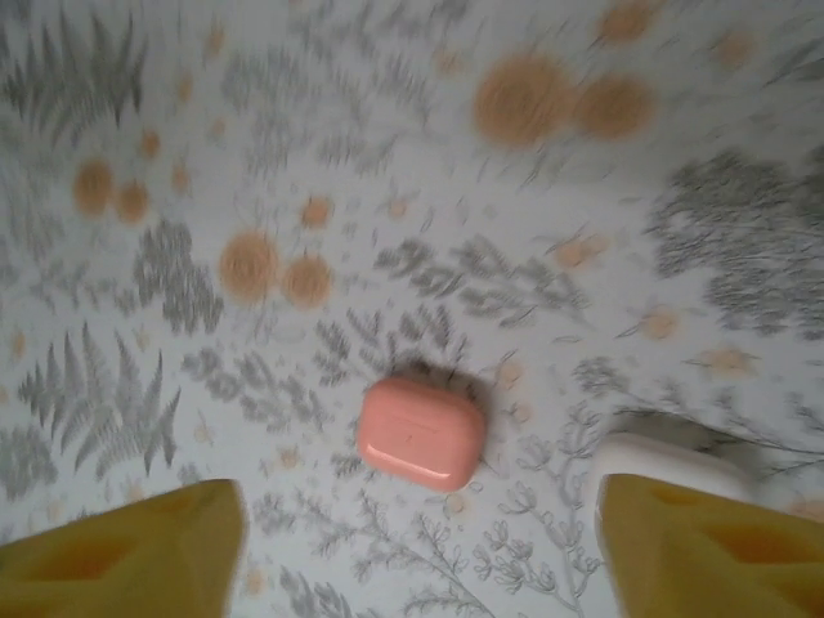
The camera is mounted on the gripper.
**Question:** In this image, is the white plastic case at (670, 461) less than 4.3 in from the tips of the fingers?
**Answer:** no

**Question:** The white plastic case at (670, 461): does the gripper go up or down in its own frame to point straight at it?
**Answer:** down

